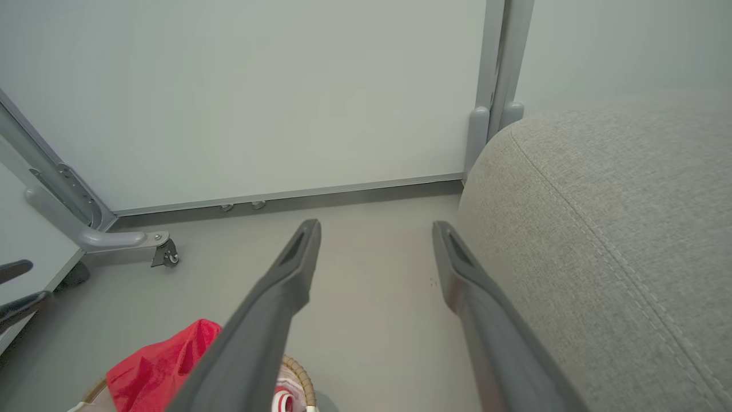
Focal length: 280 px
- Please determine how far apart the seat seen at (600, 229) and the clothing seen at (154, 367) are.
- 48.6 centimeters
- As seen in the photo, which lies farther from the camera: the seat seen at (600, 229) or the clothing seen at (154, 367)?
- The clothing
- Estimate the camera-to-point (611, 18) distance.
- 44.6 centimeters
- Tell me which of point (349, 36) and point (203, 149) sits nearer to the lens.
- Point (349, 36)
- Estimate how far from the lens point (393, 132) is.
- 59.6 centimeters
